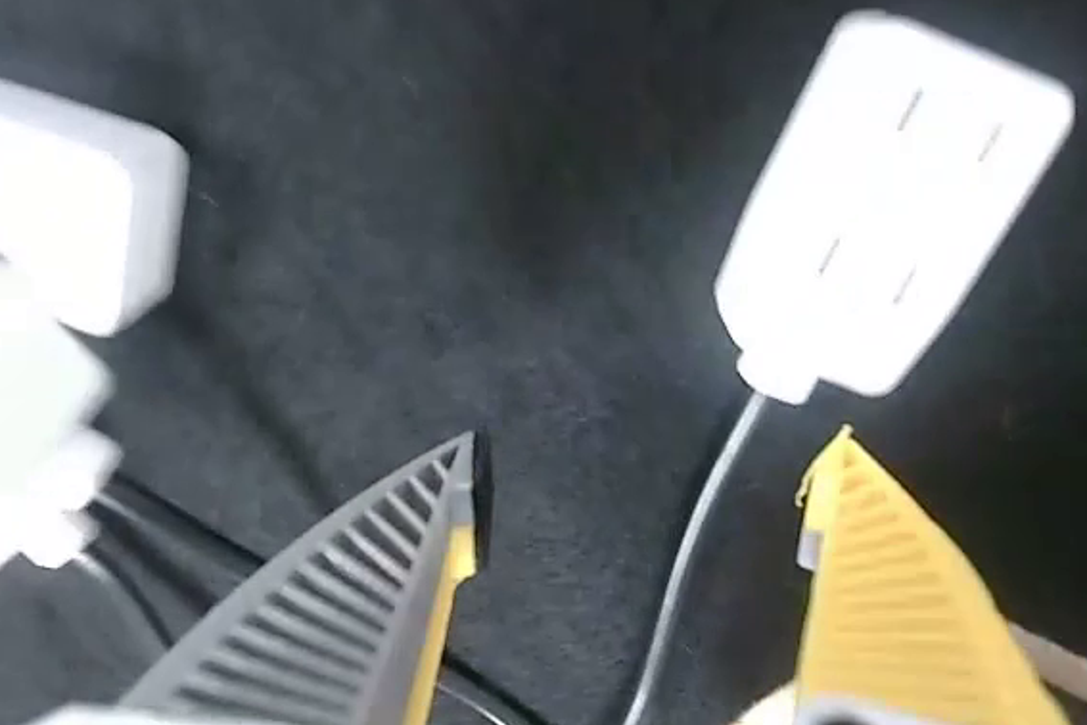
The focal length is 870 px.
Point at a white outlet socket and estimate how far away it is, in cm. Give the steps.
Position in the image: (894, 233)
Endpoints: (791, 404), (968, 44)
Size in the image = sqrt((968 - 791)^2 + (404 - 44)^2) = 401 px
Real size ≈ 5.5 cm
Depth = focal length * real size / size in the image = 870 * 5.5 / 401 = 11.9 cm
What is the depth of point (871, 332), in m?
0.124
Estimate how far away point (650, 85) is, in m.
0.135
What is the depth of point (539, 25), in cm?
13.3
